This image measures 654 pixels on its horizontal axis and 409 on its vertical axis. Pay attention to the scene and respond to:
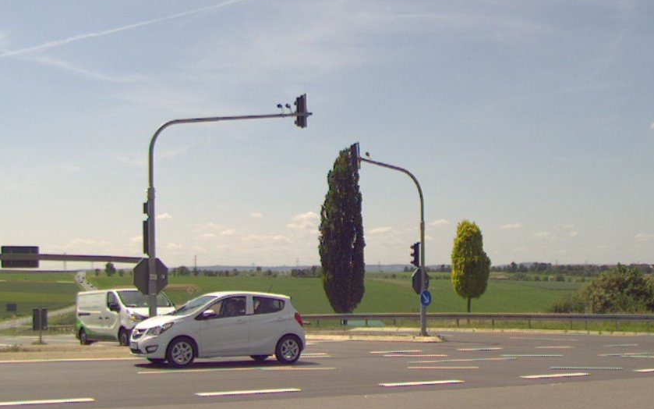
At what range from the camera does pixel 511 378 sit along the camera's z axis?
12.1 m

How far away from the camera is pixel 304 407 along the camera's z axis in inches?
343

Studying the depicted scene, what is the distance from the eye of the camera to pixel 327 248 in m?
50.2

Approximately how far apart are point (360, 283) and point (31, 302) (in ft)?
91.1

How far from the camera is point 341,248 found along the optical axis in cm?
4993

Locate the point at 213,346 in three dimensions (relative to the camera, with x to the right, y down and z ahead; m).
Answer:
(-2.28, 2.74, 15.17)

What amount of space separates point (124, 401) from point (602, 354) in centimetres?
1222

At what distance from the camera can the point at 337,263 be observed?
164ft

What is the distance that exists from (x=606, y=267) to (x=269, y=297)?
132ft

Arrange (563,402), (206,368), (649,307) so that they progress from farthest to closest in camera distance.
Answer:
(649,307)
(206,368)
(563,402)

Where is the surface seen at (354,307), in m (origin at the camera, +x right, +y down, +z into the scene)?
(1.54, 5.64, 43.49)

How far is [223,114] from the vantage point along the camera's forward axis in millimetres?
20477

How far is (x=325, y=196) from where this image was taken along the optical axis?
166 ft

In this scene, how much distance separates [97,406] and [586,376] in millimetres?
7904

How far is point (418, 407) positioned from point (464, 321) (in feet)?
99.9

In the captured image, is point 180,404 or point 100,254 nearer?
point 180,404

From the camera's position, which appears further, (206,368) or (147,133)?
(147,133)

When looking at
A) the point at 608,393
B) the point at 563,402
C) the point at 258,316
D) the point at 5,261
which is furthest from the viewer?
the point at 5,261

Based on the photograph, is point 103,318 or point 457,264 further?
point 457,264

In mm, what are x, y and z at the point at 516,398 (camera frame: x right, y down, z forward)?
(2427, 2385, 9696)

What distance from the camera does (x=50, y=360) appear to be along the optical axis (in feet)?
47.9

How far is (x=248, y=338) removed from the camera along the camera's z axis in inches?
615

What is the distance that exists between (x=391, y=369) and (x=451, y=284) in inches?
1229
